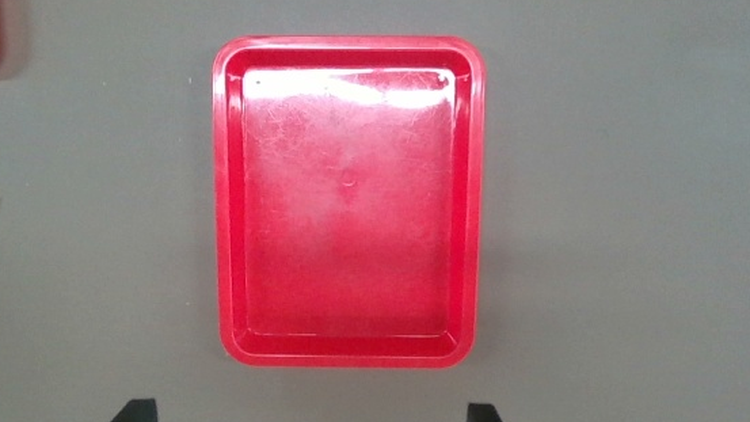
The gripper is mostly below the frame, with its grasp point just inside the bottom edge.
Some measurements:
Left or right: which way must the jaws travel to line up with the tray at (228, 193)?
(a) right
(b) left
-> b
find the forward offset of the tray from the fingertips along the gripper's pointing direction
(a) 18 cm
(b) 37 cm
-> b
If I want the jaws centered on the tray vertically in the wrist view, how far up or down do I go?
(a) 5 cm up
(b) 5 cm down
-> a
